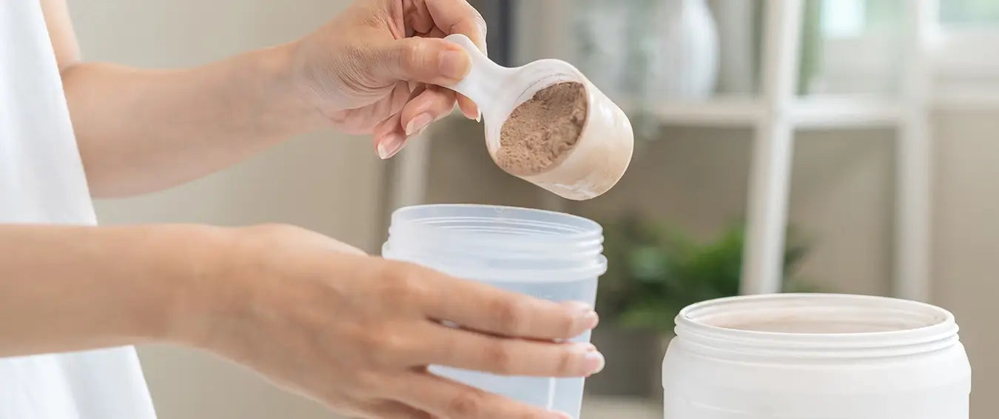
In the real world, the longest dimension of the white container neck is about 11.5 cm.
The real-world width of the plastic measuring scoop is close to 5.1 cm.
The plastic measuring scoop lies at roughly 64.5 cm from the camera.
